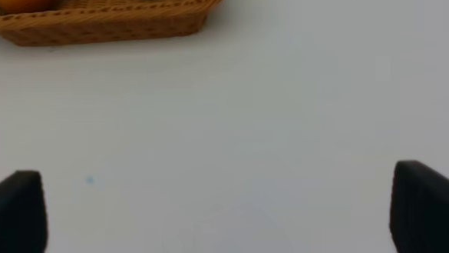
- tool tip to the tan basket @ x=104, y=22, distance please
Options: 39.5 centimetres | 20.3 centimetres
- 39.5 centimetres
